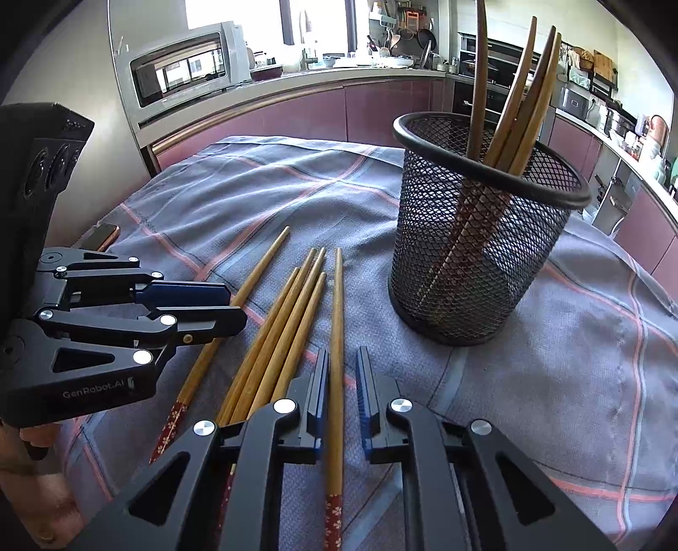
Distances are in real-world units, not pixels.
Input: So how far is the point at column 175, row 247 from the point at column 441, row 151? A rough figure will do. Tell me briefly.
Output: Best guess: 9 inches.
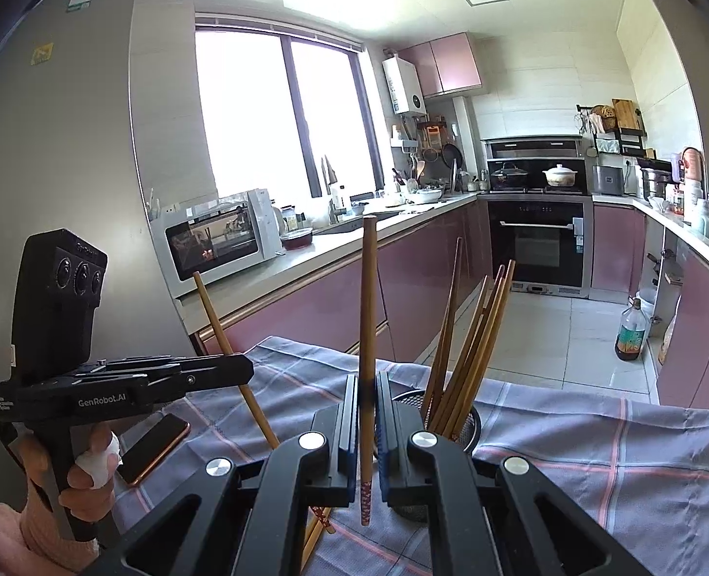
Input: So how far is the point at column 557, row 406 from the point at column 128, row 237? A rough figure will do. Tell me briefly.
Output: Best guess: 28 inches.
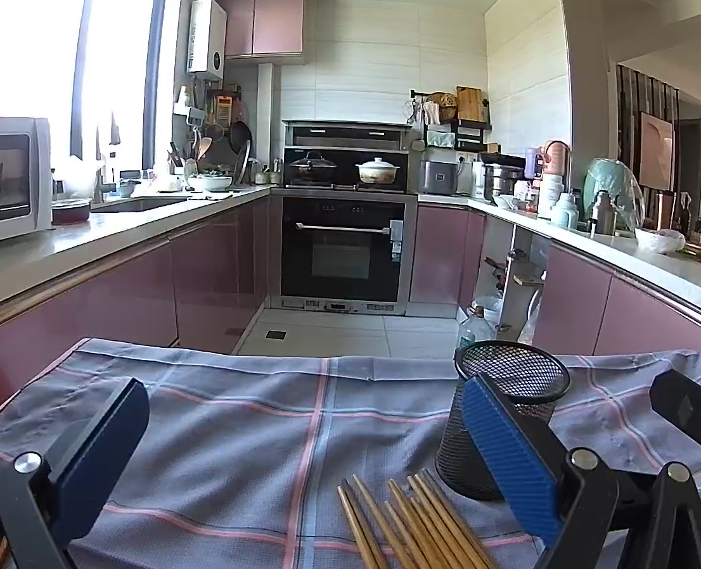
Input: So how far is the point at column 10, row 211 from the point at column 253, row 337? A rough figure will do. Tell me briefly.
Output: Best guess: 65 inches.
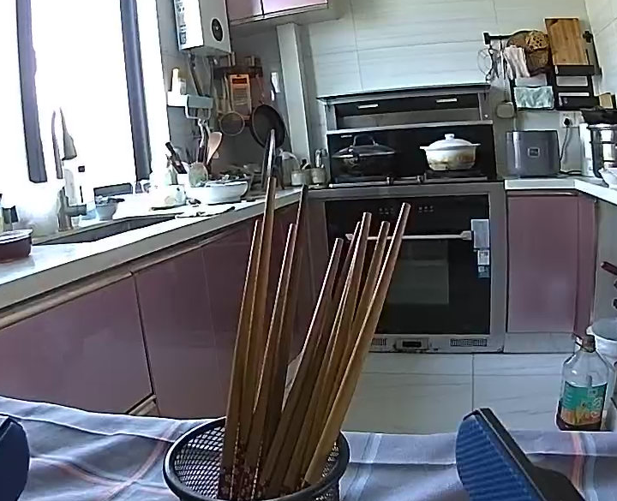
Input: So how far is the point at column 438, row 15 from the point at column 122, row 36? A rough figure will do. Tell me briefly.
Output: Best guess: 66 inches.
